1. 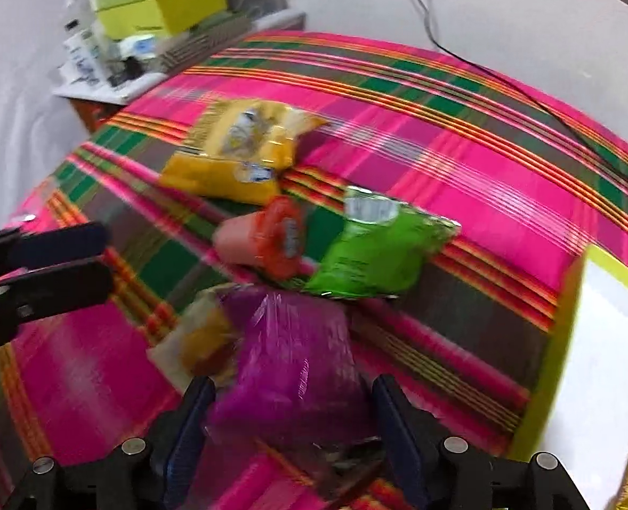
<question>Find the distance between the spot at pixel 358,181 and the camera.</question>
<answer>~23.0 centimetres.</answer>
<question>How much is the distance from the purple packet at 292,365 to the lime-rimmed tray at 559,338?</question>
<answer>~13.7 centimetres.</answer>
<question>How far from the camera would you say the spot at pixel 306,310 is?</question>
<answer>~11.5 centimetres.</answer>
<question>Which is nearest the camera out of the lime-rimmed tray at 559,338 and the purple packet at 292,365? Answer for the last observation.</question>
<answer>The purple packet.</answer>
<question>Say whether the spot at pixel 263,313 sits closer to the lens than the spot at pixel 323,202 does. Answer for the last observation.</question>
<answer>Yes.</answer>
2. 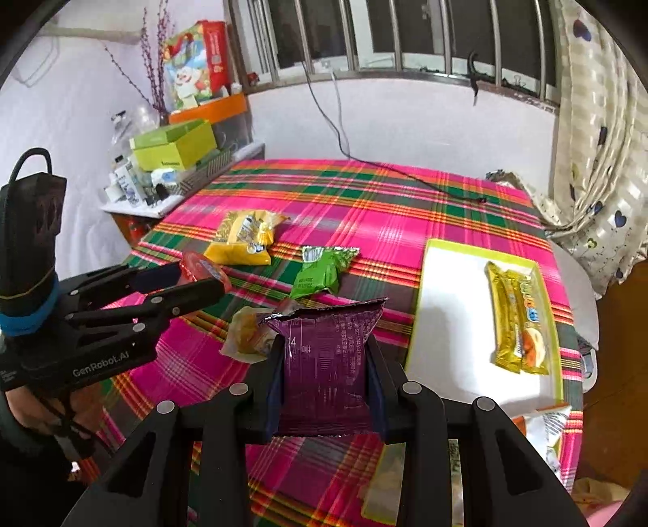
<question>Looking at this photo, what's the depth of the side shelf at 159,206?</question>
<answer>~57.0 centimetres.</answer>
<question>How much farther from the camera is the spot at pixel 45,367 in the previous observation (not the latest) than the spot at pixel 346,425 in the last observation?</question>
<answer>8.2 centimetres.</answer>
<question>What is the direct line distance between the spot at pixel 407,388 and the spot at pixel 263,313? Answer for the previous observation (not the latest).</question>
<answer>~8.5 centimetres.</answer>
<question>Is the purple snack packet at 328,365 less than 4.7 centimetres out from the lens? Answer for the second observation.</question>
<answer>No.</answer>
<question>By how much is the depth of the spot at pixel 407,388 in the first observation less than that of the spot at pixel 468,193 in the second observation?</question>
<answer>25.7 centimetres.</answer>
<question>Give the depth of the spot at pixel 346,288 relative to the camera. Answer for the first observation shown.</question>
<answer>~15.1 centimetres.</answer>
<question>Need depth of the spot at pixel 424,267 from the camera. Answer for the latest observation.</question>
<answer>~28.1 centimetres.</answer>
